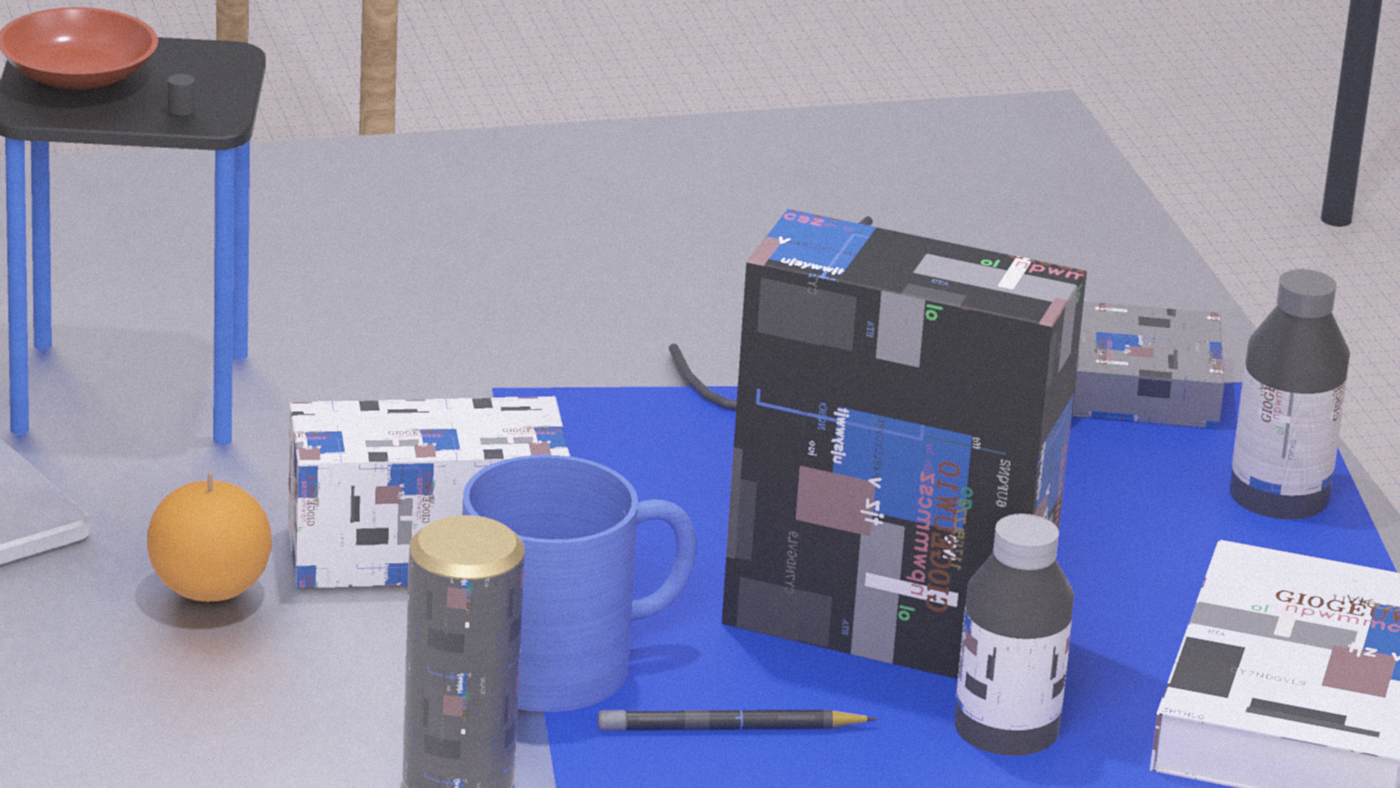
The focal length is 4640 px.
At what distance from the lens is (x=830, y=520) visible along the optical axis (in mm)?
2282

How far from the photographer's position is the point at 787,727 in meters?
2.246

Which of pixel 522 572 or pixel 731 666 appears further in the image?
pixel 731 666

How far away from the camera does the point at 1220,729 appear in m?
2.218

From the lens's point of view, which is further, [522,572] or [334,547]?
[334,547]

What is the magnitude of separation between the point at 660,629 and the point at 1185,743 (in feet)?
0.904

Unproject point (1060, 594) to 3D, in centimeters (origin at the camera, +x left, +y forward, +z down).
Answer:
(-17.2, 221.2, 9.6)

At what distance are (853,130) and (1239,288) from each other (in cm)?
122.0

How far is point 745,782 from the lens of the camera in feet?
7.244

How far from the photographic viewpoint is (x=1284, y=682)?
2251mm

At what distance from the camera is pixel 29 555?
2.351 meters

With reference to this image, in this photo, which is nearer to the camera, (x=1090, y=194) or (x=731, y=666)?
(x=731, y=666)

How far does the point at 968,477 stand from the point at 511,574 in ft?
0.829

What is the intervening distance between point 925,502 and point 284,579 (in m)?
0.335

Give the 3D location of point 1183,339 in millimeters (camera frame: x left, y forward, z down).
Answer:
(-267, 2564, -30)

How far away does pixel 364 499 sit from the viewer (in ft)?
7.607

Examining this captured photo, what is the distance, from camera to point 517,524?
2292 millimetres
